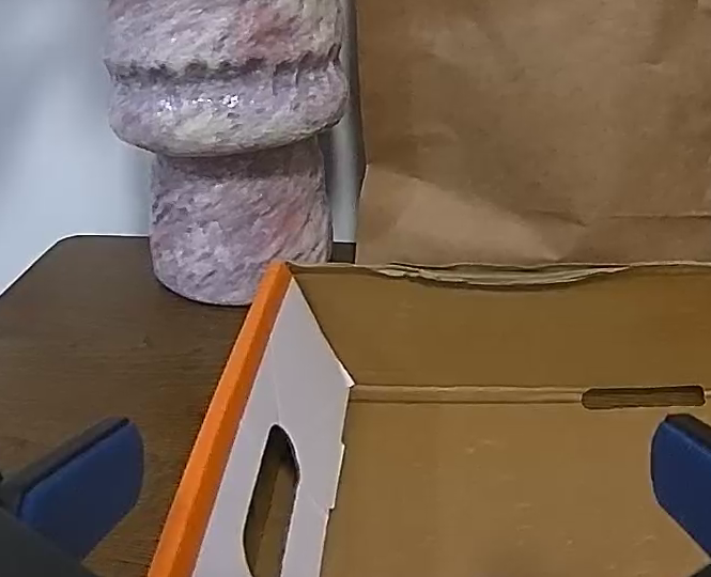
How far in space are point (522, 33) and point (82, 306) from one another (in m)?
0.29

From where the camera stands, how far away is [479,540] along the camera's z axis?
0.931 ft

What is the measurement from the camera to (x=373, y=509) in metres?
0.30

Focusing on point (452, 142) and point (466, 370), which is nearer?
point (466, 370)

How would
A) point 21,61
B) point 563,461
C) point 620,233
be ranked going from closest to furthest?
point 563,461, point 620,233, point 21,61

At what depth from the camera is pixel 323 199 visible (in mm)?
464

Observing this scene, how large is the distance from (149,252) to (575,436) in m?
0.31

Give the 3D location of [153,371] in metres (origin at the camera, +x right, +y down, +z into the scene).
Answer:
(-0.102, 0.042, 0.393)

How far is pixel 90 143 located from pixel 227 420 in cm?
36.7

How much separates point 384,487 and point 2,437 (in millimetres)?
178

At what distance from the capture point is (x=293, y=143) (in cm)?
42.4

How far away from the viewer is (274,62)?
377 mm

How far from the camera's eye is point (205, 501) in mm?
211

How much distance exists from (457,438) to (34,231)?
39.9 centimetres

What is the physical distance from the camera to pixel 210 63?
14.43 inches

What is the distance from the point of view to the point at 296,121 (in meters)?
0.39

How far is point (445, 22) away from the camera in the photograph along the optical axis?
412 millimetres

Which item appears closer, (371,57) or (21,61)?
(371,57)

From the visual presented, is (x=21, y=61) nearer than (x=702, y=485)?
No

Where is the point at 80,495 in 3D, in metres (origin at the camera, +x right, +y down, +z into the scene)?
(-0.043, 0.033, 0.116)

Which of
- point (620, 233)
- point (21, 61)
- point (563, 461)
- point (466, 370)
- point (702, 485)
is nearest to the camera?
point (702, 485)

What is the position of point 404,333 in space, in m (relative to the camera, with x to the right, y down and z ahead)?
(0.021, 0.020, 0.346)

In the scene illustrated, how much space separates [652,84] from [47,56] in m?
0.40
